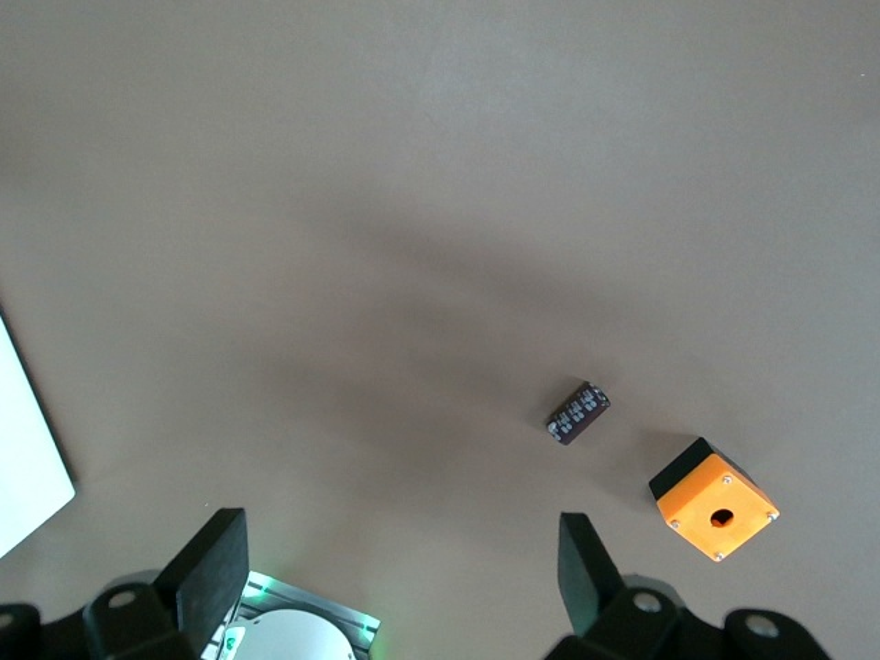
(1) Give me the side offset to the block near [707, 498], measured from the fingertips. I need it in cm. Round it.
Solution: 26 centimeters to the right, more or less.
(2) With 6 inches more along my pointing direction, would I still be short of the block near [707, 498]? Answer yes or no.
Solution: yes
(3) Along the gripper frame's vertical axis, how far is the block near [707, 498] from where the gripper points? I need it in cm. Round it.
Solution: You'd move 13 centimeters down.
